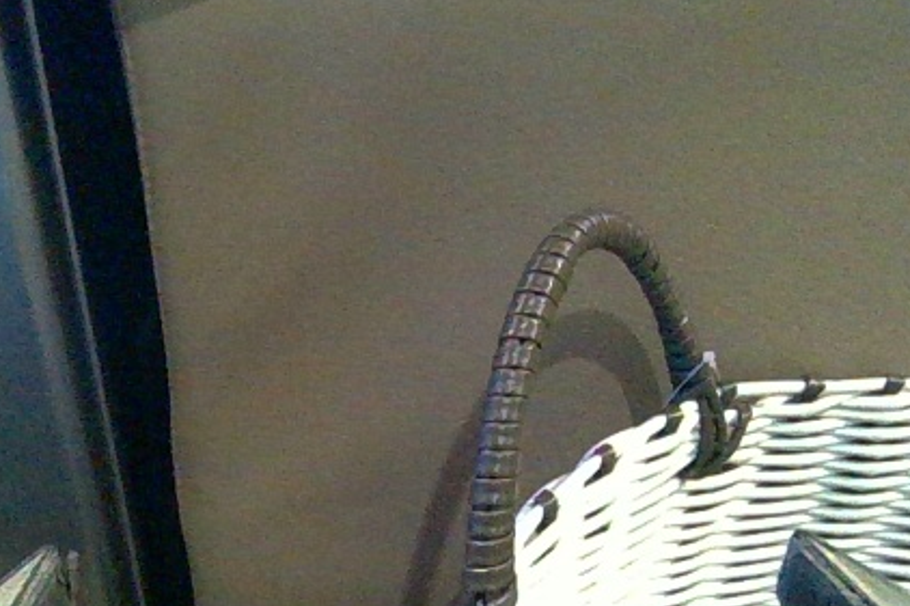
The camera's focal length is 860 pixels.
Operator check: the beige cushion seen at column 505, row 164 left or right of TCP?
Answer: right
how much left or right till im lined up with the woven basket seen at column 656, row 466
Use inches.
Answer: right: 3.9
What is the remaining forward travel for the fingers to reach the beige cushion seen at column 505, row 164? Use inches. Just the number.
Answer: 8.2
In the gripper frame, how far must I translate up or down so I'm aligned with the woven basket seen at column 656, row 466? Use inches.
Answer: down: 4.0
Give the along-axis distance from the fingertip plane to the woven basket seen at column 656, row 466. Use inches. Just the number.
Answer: 6.1
